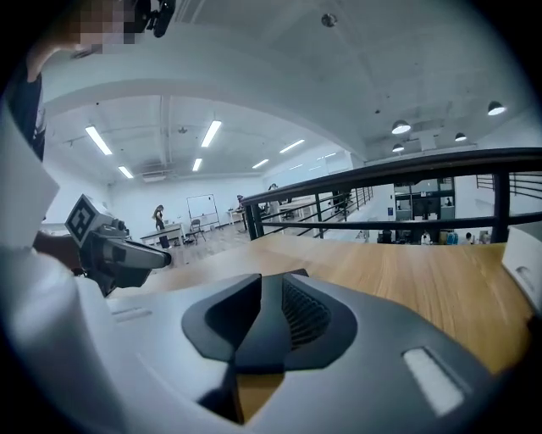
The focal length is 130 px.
Along the viewing axis, the point at [384, 187] lies beyond the point at [379, 170] by 5.1 m.
The distance between the lens and the point at [216, 208] is 6.0 m.
From the viewpoint of this photo, the point at [179, 269] is 0.4 m away.
In the depth comparison of the point at [300, 114] and the point at [201, 269], the closer one is the point at [201, 269].
Measured point to point, the point at [201, 269] and the point at [379, 170] are 0.7 m apart.
